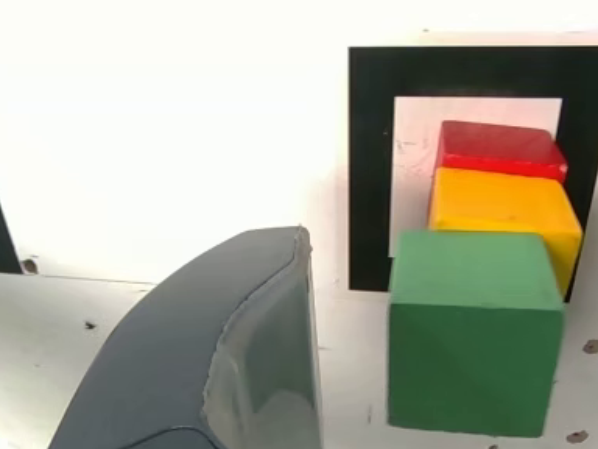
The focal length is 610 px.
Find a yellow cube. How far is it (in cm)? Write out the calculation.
Pixel: (471, 201)
Edge pixels: (435, 176), (579, 247)
Apparent size = √((579 − 435)² + (247 − 176)²) = 161 px
Physical size ≈ 5.1 cm
Distance = focal length × physical size ÷ apparent size = 610 × 5.1 ÷ 161 = 19.3 cm
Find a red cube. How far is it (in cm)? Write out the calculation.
Pixel: (481, 147)
Edge pixels: (440, 142), (562, 157)
Apparent size = √((562 − 440)² + (157 − 142)²) = 123 px
Physical size ≈ 4.2 cm
Distance = focal length × physical size ÷ apparent size = 610 × 4.2 ÷ 123 = 20.8 cm
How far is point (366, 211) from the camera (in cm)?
26.1
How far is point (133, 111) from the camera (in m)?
0.257
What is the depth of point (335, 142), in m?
0.249
